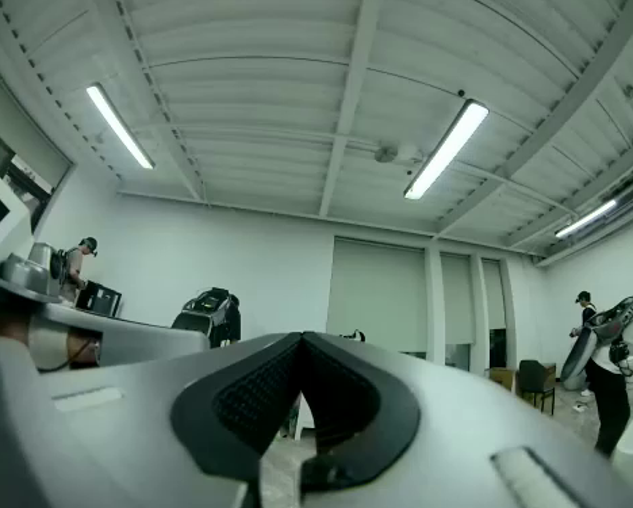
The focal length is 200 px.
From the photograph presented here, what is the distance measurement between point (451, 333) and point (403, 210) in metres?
1.979

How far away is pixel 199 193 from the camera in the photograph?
8.450ft

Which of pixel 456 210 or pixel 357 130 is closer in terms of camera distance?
pixel 357 130

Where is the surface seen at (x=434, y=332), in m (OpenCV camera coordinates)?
(1.634, 1.101, 2.609)

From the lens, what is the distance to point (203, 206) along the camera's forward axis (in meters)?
2.838

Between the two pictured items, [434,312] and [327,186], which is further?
[434,312]

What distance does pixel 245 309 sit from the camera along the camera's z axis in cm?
246.1

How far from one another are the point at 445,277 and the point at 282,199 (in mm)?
2783

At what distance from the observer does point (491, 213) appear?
7.749ft

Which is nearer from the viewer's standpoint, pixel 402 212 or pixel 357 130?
pixel 357 130

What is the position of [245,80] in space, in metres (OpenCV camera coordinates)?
(-0.543, -1.346, 1.239)

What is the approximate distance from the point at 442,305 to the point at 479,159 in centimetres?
200.1

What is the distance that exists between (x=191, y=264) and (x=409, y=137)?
296.7cm

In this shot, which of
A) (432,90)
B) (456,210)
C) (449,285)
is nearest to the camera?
(432,90)

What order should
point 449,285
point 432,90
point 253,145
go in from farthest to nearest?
point 449,285 > point 253,145 > point 432,90

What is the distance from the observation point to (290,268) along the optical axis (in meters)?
2.695

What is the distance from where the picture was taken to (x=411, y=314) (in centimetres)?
278.8

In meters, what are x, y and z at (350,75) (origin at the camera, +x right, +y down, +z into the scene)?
(0.246, -1.172, 1.080)

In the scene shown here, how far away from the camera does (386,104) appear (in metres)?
1.362

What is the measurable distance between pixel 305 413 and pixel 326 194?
7.596 feet

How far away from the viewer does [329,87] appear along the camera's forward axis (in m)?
1.279

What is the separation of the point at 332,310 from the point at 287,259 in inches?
35.19

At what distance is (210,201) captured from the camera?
2692mm
